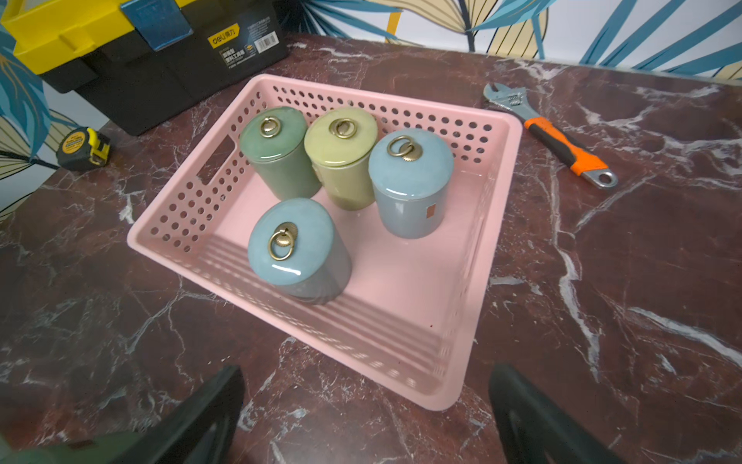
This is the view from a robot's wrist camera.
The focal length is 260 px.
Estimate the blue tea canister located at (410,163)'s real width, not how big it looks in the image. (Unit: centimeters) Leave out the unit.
7.2
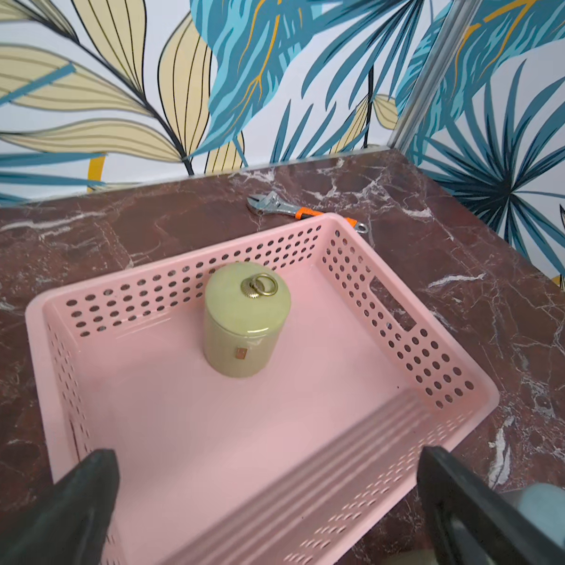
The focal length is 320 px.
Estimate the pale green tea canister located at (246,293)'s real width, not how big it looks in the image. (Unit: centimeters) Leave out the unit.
7.1
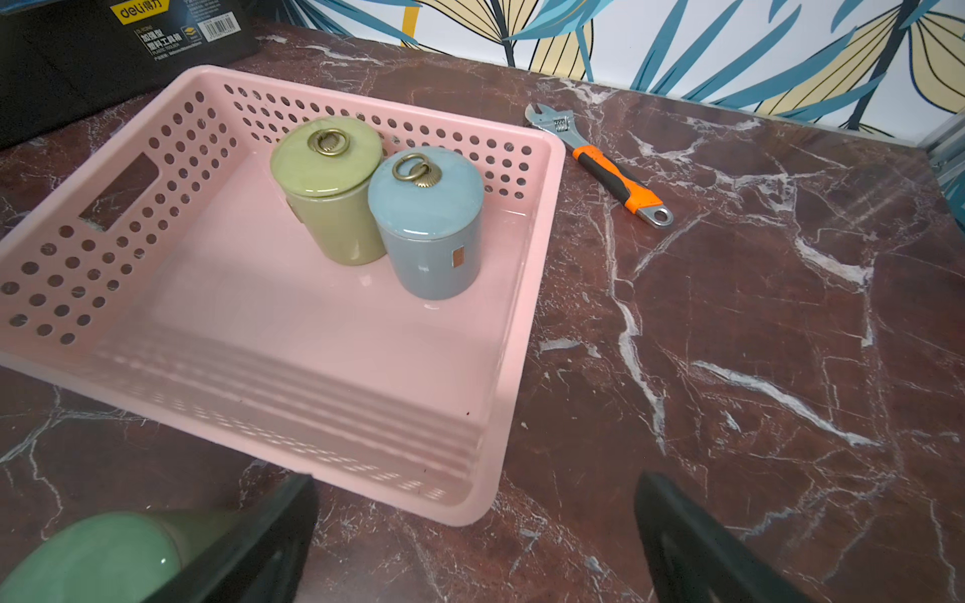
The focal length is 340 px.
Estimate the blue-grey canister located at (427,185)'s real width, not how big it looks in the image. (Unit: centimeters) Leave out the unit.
6.9
